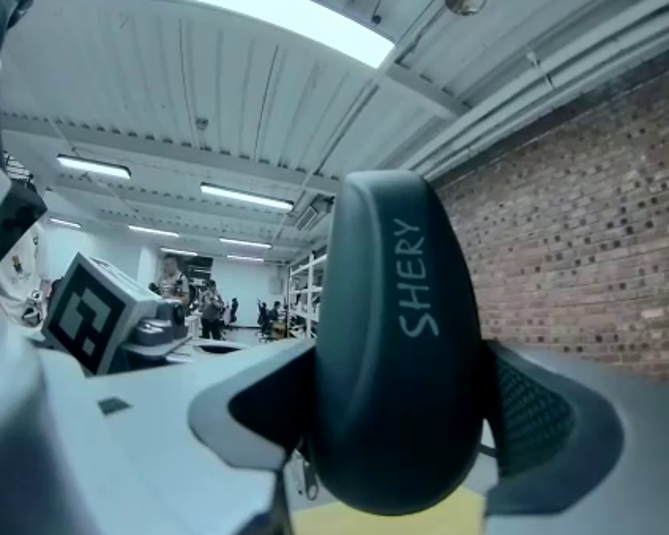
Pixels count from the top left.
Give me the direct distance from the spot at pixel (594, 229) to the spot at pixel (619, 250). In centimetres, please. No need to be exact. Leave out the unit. 19
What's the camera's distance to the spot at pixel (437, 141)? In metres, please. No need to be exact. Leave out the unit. 1.55
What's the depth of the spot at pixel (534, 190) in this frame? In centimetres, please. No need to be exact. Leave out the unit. 118
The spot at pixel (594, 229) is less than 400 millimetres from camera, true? no
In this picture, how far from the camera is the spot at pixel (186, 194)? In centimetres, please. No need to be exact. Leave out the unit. 381
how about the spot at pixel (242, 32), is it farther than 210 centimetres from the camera no
